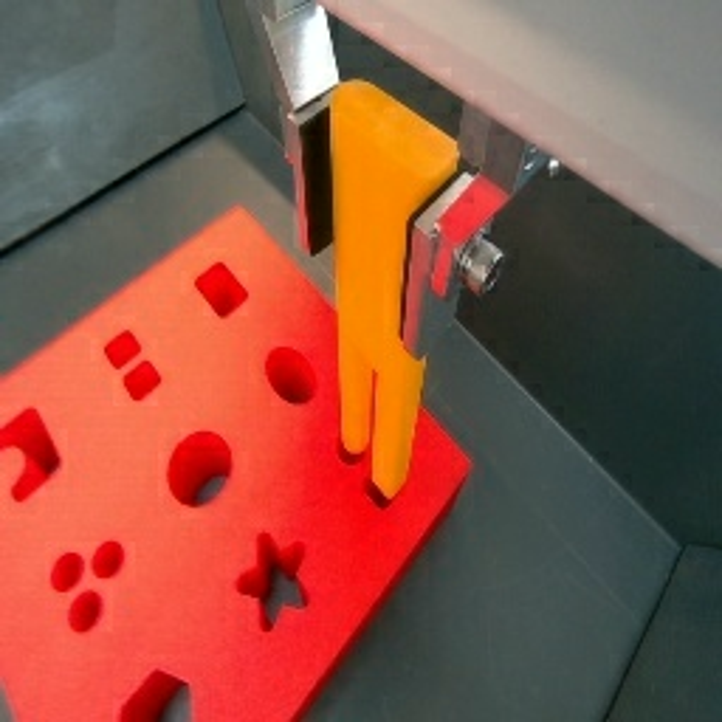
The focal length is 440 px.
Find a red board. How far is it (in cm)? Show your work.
Location: (125, 582)
Edges: (34, 356), (322, 677)
Size in the image = √((322 - 34)² + (677 - 356)²) = 431 px
Real size ≈ 23.2 cm
Distance from the camera = focal length × real size / size in the image = 440 × 23.2 / 431 = 23.7 cm
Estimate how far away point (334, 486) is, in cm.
25.1
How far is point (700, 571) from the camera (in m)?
0.274
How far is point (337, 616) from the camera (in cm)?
22.2
